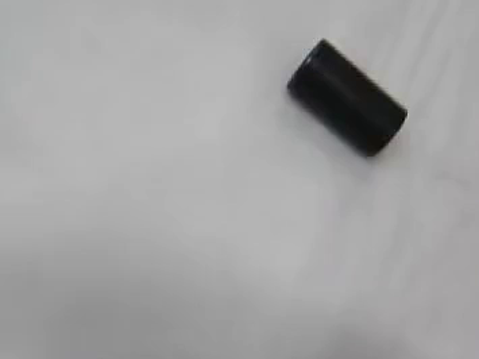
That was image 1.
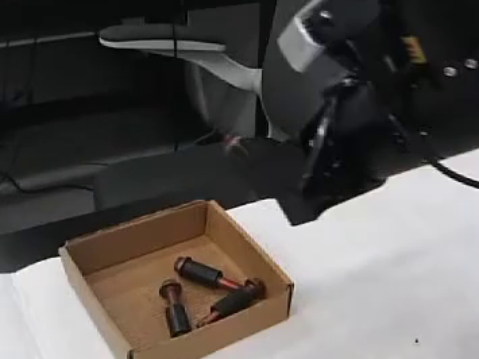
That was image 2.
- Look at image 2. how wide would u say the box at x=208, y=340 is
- 0.159 meters.
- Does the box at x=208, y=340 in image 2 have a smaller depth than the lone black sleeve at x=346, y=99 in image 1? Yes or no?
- No.
